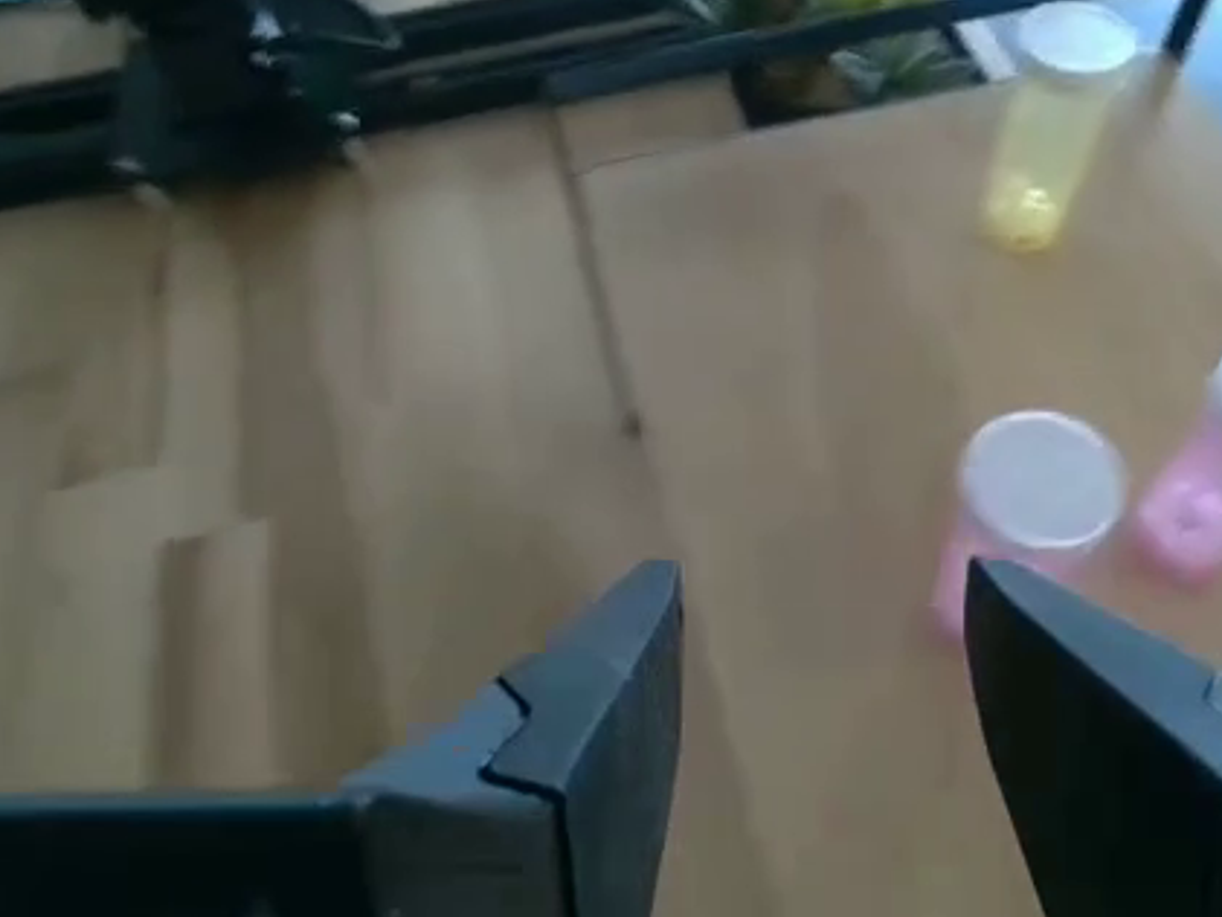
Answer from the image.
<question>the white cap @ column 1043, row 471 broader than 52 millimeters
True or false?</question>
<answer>False</answer>
